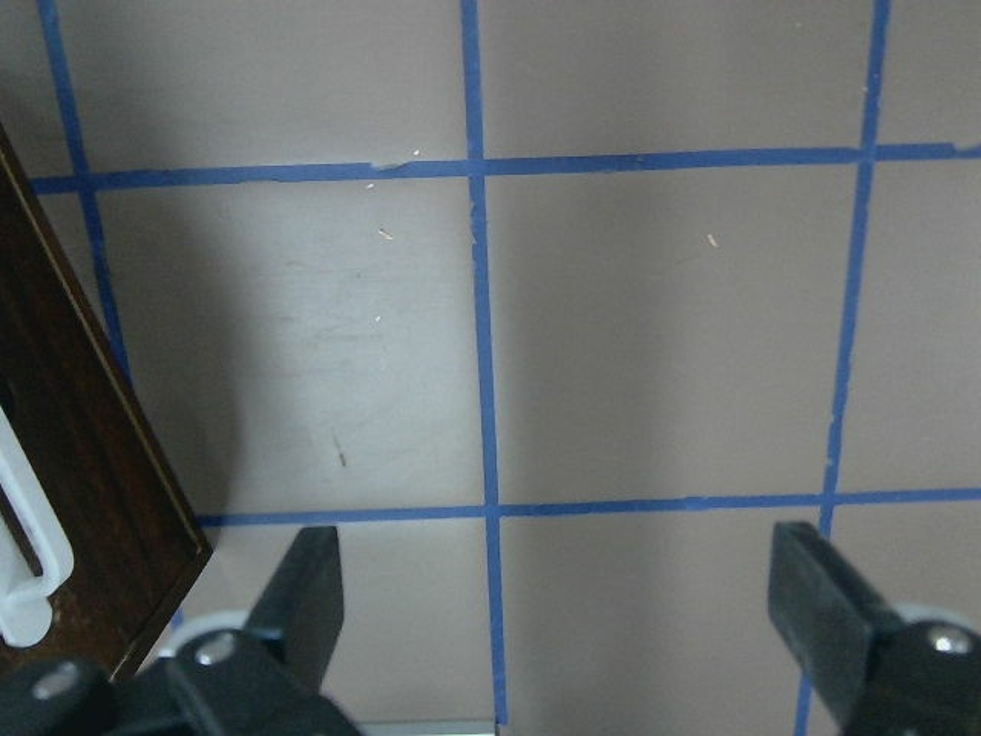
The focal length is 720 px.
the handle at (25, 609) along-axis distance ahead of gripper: 150 mm
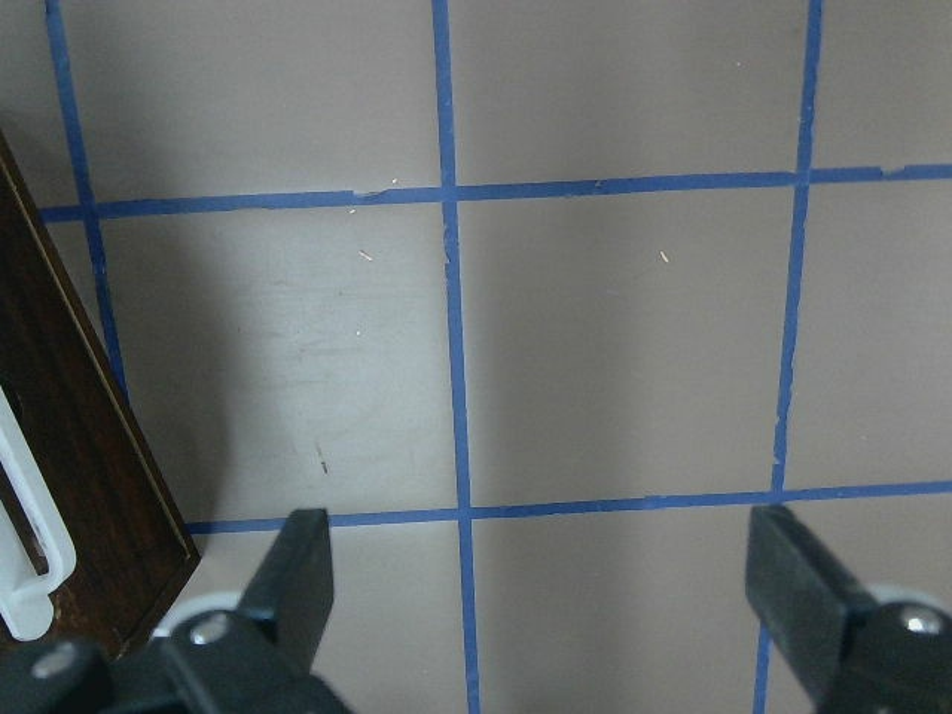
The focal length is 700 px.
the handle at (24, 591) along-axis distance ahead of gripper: 160 mm
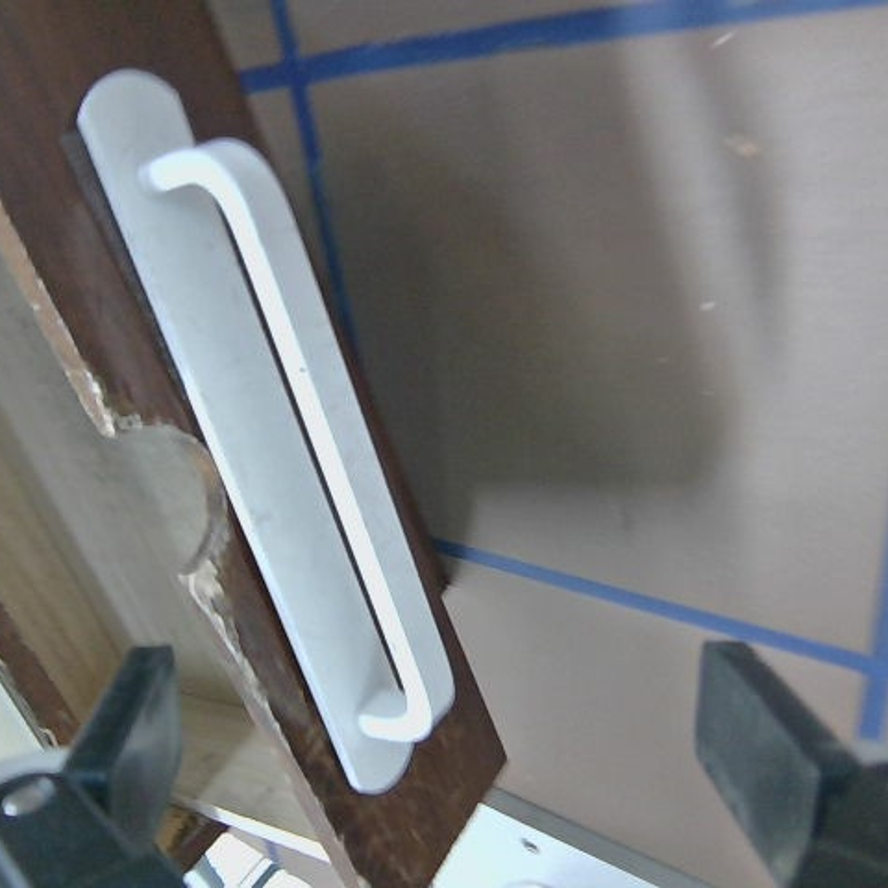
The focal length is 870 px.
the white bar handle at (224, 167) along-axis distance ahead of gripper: 43 mm
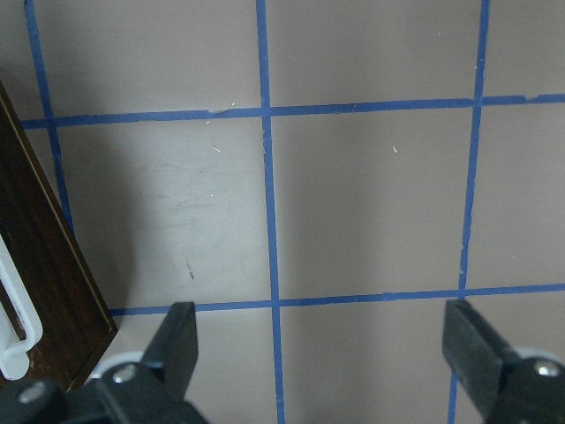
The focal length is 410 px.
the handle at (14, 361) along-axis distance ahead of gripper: 157 mm
